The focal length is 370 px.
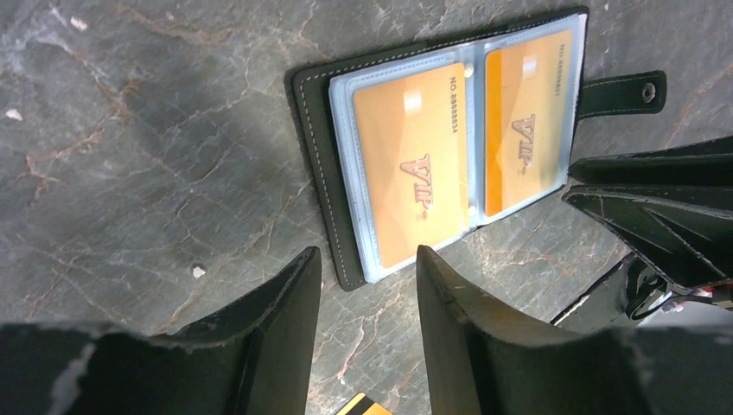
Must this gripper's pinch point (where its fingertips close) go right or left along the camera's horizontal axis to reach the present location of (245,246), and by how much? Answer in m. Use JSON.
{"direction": "left", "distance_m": 0.050}

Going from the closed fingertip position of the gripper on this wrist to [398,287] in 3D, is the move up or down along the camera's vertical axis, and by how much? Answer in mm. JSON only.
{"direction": "down", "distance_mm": 24}

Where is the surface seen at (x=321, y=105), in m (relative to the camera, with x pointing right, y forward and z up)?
(-0.019, 0.144, 0.040)

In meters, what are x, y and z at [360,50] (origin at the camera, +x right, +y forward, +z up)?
(-0.005, 0.144, 0.061)

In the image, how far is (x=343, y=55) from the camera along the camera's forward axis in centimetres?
14.2

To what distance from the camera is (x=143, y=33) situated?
0.111 m

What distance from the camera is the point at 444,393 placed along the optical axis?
8.9cm

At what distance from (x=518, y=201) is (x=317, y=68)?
133 millimetres

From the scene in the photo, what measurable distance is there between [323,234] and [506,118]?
103 millimetres

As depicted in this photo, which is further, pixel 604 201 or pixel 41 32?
pixel 604 201

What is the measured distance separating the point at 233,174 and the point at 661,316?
17.26 inches

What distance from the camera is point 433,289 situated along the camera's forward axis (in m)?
0.103

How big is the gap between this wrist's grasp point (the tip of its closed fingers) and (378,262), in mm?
29

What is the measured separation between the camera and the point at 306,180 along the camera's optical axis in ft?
0.506

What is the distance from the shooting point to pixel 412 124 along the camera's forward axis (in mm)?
155

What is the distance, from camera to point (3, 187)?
10.9 cm

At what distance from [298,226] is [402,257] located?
5.4 cm

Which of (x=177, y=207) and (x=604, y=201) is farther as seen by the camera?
(x=604, y=201)

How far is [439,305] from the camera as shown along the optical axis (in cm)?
9.6

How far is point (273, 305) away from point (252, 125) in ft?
0.243

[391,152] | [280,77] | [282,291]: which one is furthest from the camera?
[391,152]

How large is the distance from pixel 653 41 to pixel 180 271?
0.292m

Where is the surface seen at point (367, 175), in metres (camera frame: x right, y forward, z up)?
(-0.002, 0.155, 0.014)

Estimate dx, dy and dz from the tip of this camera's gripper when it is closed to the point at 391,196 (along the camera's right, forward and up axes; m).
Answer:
(0.010, 0.016, 0.024)

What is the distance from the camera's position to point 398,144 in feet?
0.509

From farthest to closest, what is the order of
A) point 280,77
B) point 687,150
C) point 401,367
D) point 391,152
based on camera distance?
point 401,367
point 687,150
point 391,152
point 280,77

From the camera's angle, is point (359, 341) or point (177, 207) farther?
point (359, 341)
